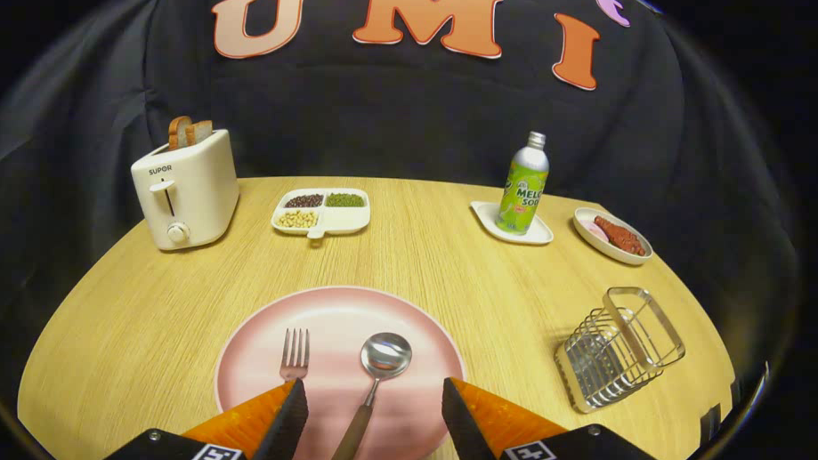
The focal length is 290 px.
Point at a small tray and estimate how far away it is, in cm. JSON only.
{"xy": [342, 221], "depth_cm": 43.2}
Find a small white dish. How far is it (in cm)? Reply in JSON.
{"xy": [539, 236], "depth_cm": 44.2}
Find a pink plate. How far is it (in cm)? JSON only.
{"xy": [342, 314], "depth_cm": 28.3}
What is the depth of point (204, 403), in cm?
19.0
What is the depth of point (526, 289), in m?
0.338
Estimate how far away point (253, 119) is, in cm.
62.3
